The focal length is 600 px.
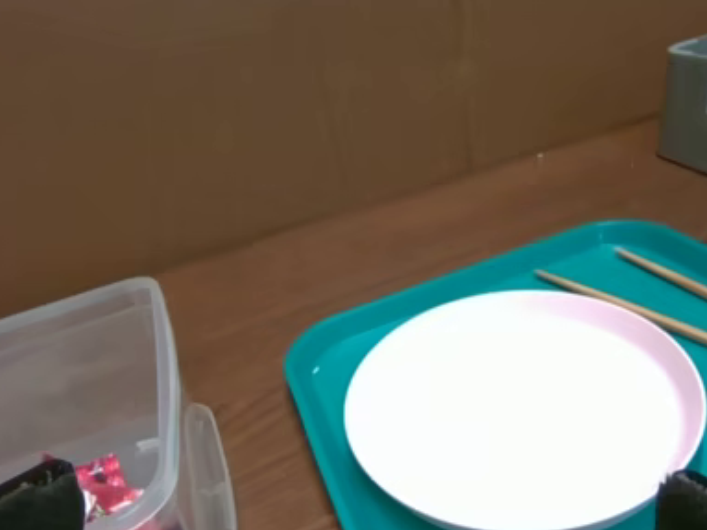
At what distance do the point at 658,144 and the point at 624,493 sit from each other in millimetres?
441

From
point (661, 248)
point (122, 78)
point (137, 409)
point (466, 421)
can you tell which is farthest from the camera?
point (122, 78)

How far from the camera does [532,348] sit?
0.371 m

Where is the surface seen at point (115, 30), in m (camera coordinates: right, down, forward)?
(-0.199, -0.196, 0.512)

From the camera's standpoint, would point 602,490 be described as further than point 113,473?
No

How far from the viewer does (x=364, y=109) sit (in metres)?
0.600

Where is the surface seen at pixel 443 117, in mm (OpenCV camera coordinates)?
(95, -154, 627)

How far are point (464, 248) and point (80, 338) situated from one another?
30.9cm

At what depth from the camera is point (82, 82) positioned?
0.521 meters

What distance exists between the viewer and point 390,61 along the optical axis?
1.928 ft

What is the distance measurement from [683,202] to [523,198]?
0.141 metres

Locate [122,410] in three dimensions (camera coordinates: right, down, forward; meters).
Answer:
(-0.140, 0.089, 0.365)

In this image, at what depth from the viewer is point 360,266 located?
52.6 centimetres

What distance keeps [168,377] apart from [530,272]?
29.3 centimetres

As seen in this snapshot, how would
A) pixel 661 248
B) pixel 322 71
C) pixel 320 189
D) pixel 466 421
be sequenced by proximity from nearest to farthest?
pixel 466 421, pixel 661 248, pixel 322 71, pixel 320 189

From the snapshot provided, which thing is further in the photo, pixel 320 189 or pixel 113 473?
pixel 320 189

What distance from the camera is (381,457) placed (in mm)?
306

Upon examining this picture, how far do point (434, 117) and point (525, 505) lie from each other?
440 millimetres

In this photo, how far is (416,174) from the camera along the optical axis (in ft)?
2.115

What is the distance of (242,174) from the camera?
1.942 ft

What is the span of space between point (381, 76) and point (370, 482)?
1.346 feet

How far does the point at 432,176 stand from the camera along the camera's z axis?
2.138ft

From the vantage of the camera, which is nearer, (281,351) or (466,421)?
(466,421)
